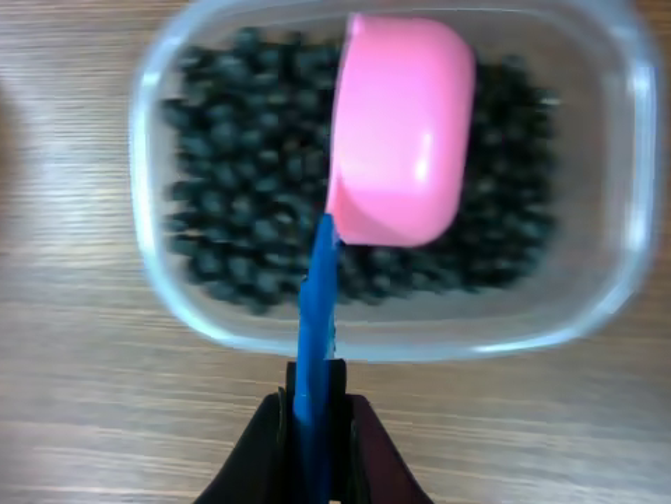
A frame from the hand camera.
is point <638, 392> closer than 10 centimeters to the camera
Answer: No
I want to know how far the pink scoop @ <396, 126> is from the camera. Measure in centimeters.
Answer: 12.3 centimeters from the camera.
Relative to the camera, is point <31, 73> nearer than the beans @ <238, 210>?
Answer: No
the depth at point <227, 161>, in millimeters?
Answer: I'd say 146 millimeters.
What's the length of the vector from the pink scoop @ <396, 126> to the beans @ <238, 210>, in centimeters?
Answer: That's roughly 5.8 centimeters.
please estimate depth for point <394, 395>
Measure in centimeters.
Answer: Around 22.2 centimeters.
